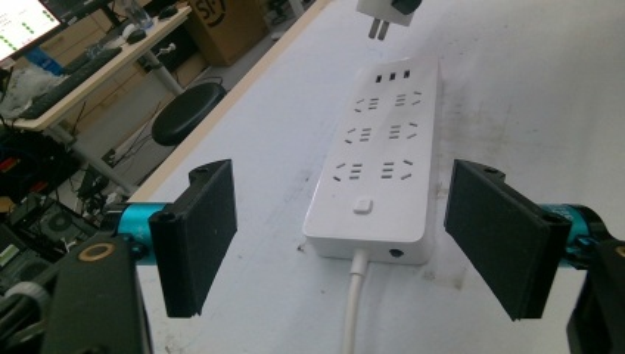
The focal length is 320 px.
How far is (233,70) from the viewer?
2445 millimetres

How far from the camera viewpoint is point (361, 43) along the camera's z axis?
456 mm

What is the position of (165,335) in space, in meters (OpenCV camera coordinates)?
(-0.118, 0.127, 0.255)

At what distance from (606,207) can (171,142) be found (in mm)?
1138

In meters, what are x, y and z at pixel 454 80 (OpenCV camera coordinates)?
(0.144, -0.098, 0.324)

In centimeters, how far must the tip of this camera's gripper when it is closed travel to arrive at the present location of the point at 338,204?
12.4

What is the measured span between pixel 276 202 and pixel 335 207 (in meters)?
0.09

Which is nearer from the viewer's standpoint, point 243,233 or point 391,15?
point 391,15

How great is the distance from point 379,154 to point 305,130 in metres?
0.13

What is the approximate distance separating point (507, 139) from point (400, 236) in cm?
13.2

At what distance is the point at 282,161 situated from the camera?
0.35 meters

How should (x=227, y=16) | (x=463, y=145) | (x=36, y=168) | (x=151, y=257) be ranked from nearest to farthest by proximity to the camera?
1. (x=151, y=257)
2. (x=463, y=145)
3. (x=36, y=168)
4. (x=227, y=16)

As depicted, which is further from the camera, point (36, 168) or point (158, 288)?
point (36, 168)

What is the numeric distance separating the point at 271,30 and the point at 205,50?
59.0 cm

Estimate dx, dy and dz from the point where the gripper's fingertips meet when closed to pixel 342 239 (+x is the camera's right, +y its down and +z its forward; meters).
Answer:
(0.011, 0.035, 0.102)

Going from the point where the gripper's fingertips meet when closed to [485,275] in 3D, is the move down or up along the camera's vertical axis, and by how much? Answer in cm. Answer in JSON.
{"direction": "down", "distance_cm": 2.0}

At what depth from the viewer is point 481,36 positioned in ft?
1.17

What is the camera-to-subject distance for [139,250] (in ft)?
0.25

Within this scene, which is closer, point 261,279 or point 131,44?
point 261,279

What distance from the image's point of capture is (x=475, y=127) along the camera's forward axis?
0.27 m

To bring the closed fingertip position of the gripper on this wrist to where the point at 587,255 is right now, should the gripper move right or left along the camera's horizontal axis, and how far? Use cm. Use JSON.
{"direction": "right", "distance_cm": 5.3}

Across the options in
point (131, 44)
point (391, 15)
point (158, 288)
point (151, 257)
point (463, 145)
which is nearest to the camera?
point (151, 257)

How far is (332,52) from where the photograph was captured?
0.47 meters

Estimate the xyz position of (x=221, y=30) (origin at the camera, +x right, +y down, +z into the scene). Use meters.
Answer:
(-0.683, -1.103, 2.393)

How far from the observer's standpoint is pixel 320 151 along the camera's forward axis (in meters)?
0.33

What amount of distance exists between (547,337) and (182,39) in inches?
110.93

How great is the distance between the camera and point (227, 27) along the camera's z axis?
2.42 metres
